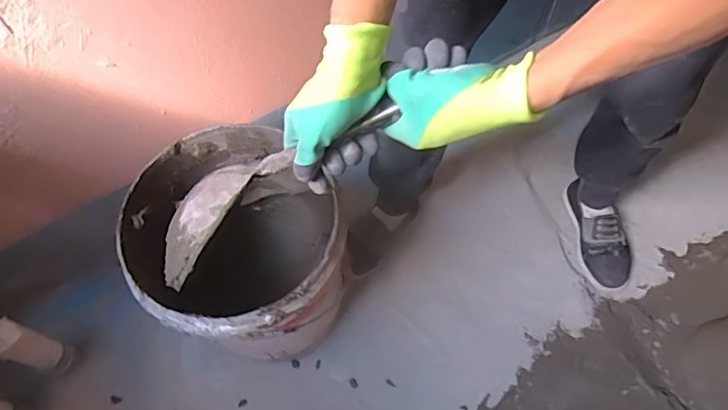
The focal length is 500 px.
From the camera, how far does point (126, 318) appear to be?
92.9cm

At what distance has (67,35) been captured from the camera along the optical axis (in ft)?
2.019

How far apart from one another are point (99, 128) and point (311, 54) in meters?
0.358

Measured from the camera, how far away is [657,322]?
0.940m

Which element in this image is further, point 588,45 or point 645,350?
point 645,350

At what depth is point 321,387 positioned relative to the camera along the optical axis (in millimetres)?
898

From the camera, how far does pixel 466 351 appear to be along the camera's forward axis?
923mm

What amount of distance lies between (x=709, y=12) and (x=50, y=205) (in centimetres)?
90.2

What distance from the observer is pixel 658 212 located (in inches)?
41.46

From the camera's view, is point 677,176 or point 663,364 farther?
point 677,176

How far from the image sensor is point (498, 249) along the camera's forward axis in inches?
39.80

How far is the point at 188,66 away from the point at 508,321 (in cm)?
71.6

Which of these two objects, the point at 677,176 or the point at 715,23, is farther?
the point at 677,176

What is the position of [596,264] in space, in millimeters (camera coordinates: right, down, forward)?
(449, 114, 976)

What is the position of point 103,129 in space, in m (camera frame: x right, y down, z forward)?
(-0.407, -0.118, 0.767)

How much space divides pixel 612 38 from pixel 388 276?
0.683 m

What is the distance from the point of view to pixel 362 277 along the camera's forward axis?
97.1cm

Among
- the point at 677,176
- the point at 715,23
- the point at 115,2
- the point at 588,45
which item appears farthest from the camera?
the point at 677,176

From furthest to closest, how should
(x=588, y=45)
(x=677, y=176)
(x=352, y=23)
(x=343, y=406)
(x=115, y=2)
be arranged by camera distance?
1. (x=677, y=176)
2. (x=343, y=406)
3. (x=115, y=2)
4. (x=352, y=23)
5. (x=588, y=45)

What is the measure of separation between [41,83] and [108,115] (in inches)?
4.47

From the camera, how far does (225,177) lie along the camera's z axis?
48.4cm

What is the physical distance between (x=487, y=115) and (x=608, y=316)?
0.693m

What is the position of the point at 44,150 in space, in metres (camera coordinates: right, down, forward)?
(-0.478, -0.082, 0.735)
